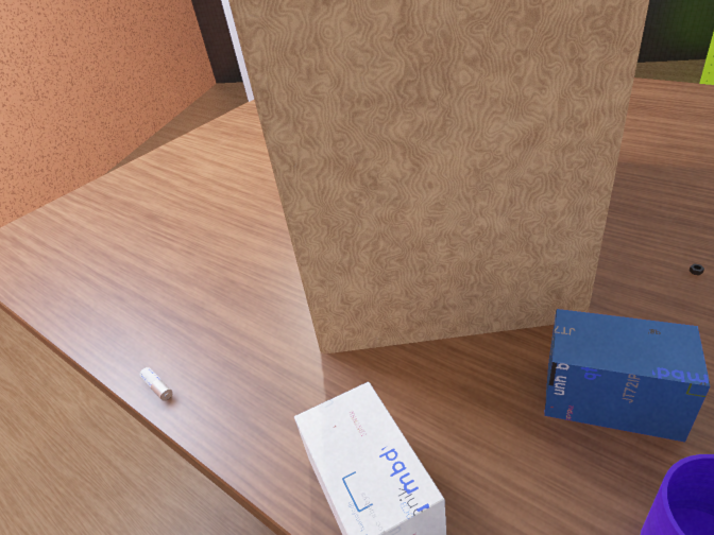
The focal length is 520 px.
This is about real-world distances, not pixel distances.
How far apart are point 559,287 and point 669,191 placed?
13.52 inches

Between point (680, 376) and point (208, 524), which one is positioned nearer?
point (680, 376)

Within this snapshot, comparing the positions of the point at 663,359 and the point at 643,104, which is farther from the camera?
the point at 643,104

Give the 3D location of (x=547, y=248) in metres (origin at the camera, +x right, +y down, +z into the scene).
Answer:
(0.190, -0.018, 0.513)

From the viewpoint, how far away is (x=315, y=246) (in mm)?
499

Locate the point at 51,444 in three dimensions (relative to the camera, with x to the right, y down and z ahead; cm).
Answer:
(-91.5, 53.0, 156.0)

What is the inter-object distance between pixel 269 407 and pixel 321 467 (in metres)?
0.151

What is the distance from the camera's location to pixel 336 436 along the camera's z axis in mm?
427

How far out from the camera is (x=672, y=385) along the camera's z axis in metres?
0.416

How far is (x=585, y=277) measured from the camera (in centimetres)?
53.9

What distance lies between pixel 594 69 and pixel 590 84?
0.46 inches

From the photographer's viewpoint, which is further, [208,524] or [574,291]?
[208,524]

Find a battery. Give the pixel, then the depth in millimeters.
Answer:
(156,383), 571 millimeters

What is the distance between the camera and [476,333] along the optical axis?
0.583 meters

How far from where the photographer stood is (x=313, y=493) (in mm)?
462

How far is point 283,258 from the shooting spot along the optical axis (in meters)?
0.749

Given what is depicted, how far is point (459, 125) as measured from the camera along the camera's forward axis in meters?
0.430

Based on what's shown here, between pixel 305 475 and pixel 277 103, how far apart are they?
328 mm

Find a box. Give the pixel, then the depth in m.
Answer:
(626, 374), 0.424 m
